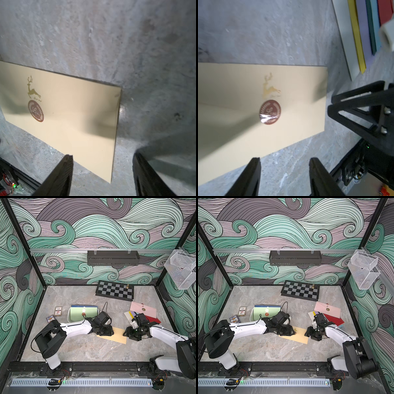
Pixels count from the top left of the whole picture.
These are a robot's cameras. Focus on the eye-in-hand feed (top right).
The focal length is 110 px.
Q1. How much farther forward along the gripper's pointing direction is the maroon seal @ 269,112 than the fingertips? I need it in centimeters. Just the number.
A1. 6

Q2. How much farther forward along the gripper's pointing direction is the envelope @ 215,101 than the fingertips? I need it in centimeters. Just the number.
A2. 3

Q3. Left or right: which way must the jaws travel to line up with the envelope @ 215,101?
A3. left

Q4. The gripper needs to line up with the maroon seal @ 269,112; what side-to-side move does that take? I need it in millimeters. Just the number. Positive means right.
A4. -19

